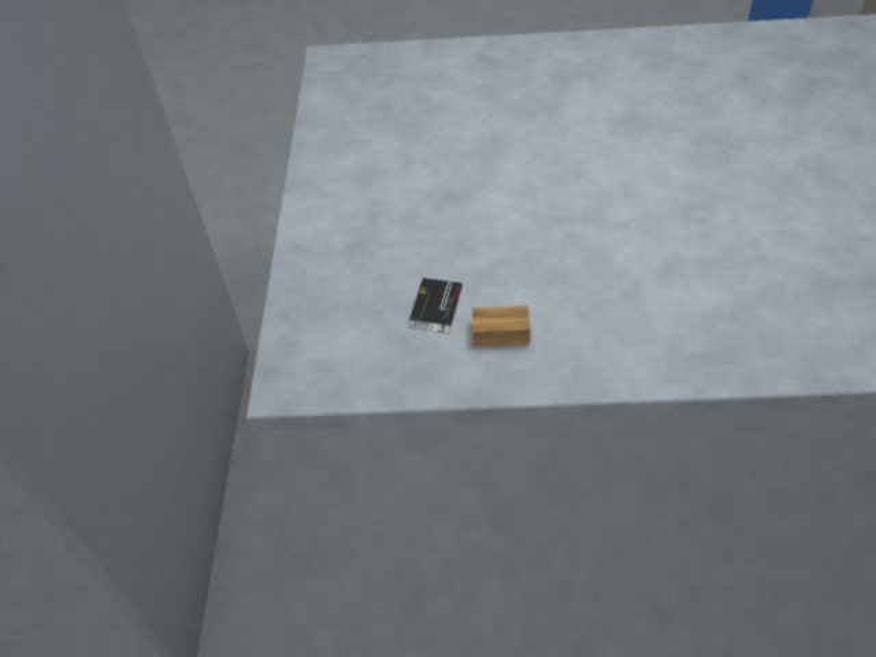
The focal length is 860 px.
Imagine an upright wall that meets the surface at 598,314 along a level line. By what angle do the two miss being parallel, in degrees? 90
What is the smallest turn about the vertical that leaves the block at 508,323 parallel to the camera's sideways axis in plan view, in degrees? 0
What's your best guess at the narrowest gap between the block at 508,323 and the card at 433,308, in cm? 2.5
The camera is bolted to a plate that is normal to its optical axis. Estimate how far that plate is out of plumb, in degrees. 49
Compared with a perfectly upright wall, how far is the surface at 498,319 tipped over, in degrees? 90
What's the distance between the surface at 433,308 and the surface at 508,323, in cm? 10.9
